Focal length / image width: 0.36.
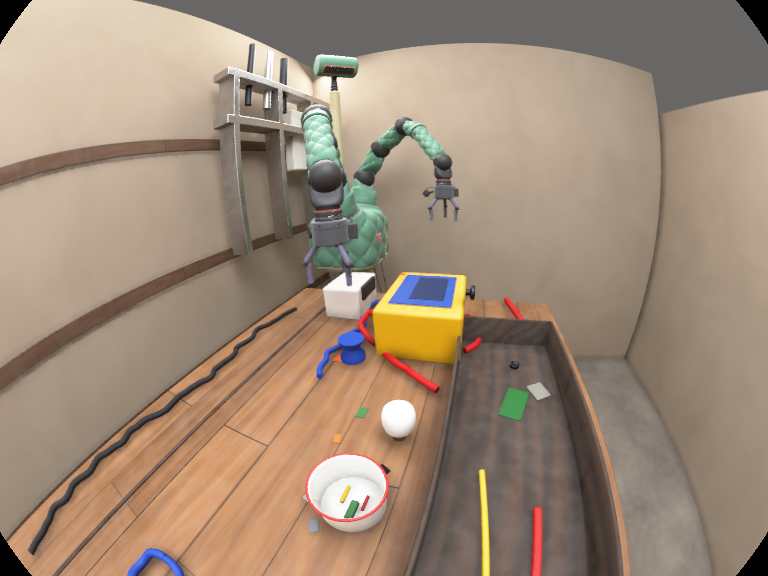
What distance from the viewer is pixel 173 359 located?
0.819 metres

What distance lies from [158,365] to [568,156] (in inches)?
88.37

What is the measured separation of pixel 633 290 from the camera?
4.382 ft

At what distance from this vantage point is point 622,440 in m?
0.912

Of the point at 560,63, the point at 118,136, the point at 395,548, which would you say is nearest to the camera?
the point at 395,548

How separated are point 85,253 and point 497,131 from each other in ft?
6.386

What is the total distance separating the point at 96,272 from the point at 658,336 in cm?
275.7

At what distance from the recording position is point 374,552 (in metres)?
0.252

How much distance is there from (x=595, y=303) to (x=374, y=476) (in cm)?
183.5

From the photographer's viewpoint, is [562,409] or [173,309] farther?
[173,309]

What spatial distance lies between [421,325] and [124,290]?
3.124 ft

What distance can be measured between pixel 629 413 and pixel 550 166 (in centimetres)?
156.7

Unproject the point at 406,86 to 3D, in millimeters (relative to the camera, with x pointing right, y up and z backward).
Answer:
(137, 1230, -1357)

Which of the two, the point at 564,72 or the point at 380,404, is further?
the point at 564,72

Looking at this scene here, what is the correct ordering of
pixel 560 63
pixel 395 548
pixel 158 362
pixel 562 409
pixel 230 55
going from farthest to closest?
1. pixel 560 63
2. pixel 230 55
3. pixel 158 362
4. pixel 562 409
5. pixel 395 548

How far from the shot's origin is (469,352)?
2.237 feet

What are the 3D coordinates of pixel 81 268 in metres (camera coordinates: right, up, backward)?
(-0.908, 0.059, -0.457)

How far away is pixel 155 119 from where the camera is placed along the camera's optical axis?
60.9cm

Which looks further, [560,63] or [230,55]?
[560,63]

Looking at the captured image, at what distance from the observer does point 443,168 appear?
1.014m

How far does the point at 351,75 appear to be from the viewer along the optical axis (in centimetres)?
106.0

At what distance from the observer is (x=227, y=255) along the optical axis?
1.082 meters

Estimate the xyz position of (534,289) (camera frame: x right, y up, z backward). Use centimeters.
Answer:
(97.0, -1.0, -158.6)
